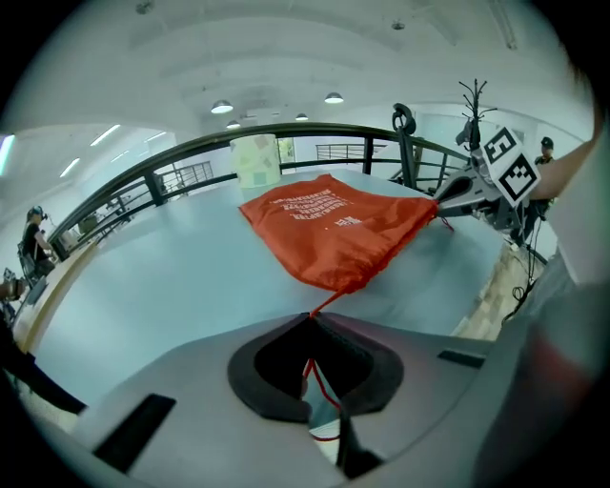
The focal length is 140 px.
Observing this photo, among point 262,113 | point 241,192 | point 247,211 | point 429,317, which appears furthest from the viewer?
point 262,113

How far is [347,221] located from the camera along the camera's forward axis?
195mm

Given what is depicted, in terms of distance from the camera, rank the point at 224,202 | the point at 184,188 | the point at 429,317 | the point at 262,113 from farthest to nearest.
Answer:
1. the point at 262,113
2. the point at 184,188
3. the point at 224,202
4. the point at 429,317

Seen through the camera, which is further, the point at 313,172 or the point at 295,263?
the point at 313,172

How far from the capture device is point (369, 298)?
124mm

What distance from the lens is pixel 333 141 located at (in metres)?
4.840

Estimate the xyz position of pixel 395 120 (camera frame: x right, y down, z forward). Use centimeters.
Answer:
(54.6, -74.4, 64.1)

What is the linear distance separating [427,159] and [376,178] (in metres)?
4.093

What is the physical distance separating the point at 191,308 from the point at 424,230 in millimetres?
356

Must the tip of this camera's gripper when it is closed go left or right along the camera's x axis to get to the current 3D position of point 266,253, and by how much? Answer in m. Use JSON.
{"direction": "left", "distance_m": 0.060}

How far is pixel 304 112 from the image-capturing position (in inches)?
180.56

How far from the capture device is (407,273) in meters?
0.143

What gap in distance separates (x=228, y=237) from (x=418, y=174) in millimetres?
4616

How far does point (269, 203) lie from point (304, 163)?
0.675 meters

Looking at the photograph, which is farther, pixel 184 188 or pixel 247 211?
pixel 184 188

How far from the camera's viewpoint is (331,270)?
0.140 m

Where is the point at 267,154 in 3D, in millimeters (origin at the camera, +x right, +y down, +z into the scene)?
(-139, -312, 461)

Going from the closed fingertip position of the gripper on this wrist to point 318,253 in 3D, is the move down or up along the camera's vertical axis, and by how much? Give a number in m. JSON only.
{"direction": "up", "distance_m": 0.041}

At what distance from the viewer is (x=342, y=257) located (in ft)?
0.474

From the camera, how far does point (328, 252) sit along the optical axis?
0.152 m

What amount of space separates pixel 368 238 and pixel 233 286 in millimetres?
160

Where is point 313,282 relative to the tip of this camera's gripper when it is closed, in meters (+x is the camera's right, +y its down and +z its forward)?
(-0.001, -0.012, 0.032)

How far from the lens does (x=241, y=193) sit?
46.2 cm

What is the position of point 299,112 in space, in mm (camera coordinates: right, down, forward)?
(-251, -5155, 4618)

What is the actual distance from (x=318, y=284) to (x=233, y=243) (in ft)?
0.490

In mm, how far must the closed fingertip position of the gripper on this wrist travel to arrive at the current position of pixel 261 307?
52

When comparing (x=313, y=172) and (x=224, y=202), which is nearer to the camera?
(x=224, y=202)
